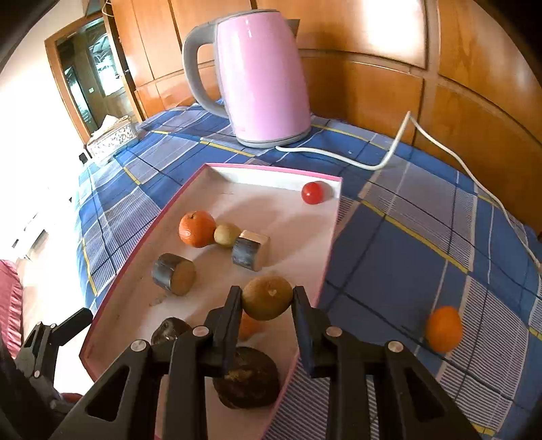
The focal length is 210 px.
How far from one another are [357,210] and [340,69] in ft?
1.03

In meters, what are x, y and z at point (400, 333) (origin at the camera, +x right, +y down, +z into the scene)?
(0.118, 0.085, 0.140)

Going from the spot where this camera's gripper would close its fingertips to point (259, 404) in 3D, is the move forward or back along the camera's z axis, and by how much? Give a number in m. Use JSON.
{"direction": "back", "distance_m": 0.023}

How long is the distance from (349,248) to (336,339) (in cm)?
14.1

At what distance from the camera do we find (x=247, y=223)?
0.23 meters

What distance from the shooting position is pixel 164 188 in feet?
1.02

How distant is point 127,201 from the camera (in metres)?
0.32

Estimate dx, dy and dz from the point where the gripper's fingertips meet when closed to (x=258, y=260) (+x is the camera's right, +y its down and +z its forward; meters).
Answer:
(-0.008, -0.016, 0.044)

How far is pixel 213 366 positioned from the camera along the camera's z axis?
0.06 meters

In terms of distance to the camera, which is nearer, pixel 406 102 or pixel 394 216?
pixel 394 216

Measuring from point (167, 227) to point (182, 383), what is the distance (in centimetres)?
21.4

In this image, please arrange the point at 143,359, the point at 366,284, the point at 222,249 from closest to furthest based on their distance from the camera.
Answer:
the point at 143,359
the point at 366,284
the point at 222,249

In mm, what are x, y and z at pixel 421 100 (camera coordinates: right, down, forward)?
(276, -244, 232)

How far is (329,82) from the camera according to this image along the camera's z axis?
1.098ft

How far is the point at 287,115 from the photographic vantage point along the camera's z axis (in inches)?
11.31

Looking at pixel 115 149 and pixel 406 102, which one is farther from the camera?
pixel 115 149

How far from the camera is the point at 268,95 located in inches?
10.21

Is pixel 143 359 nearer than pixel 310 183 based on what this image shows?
Yes

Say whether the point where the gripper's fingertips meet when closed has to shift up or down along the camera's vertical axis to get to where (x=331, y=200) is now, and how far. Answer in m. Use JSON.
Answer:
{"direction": "up", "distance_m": 0.077}

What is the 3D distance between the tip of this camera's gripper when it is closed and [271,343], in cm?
5.2

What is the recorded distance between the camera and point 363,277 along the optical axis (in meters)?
0.18

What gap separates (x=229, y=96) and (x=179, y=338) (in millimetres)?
339

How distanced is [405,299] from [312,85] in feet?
1.46

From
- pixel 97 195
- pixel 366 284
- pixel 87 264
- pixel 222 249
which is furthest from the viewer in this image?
pixel 97 195

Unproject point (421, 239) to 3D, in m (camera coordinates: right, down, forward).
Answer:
(0.177, 0.003, 0.191)

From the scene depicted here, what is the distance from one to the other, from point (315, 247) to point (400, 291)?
0.316ft

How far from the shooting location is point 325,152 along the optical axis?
0.941ft
